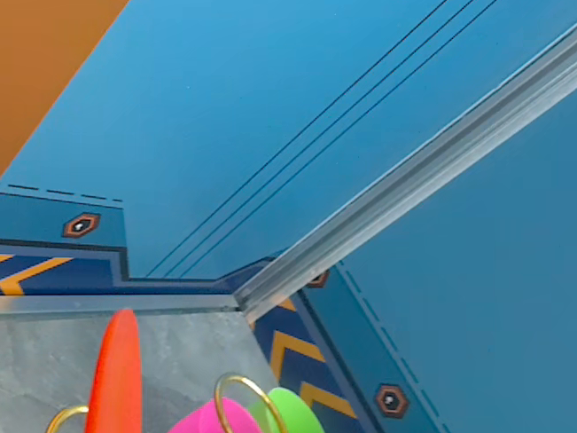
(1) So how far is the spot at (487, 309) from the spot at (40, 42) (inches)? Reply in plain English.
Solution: It comes to 27.1 inches.
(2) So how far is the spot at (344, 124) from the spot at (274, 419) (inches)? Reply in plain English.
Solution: It comes to 12.8 inches.
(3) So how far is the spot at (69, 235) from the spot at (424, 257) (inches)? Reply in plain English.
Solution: It comes to 20.3 inches.
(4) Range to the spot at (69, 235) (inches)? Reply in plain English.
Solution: Depth: 24.0 inches.
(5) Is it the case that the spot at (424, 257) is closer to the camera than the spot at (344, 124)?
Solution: nope
